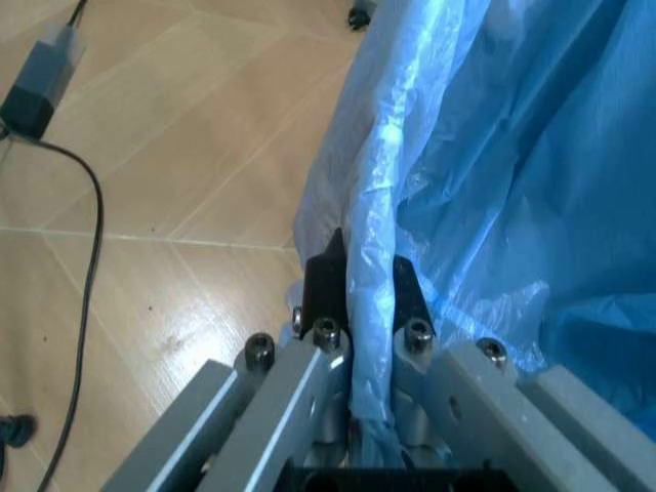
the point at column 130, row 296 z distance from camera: 0.536 m.
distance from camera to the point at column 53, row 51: 0.588 m.
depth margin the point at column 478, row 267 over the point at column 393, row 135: 0.105 m.
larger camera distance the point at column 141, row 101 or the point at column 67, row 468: The point at column 141, row 101.
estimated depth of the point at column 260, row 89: 0.690 m.
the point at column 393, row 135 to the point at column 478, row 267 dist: 0.136 m.
